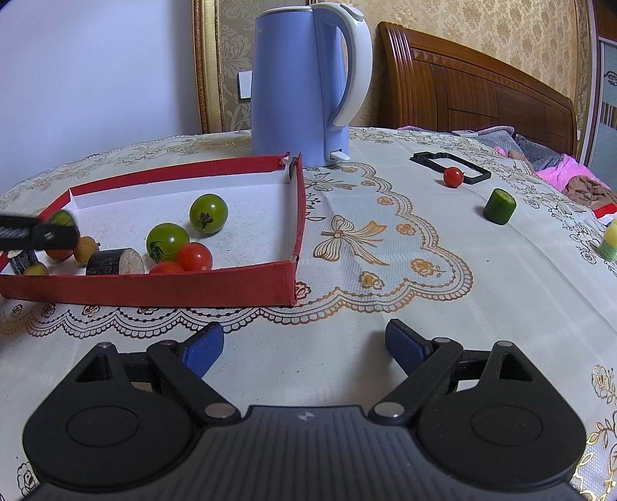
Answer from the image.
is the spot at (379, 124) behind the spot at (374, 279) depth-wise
yep
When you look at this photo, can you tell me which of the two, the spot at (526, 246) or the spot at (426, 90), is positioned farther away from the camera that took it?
Of the spot at (526, 246) and the spot at (426, 90), the one with the larger depth is the spot at (426, 90).
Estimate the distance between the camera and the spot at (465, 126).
The camera is separated from the spot at (465, 126) by 986 mm.
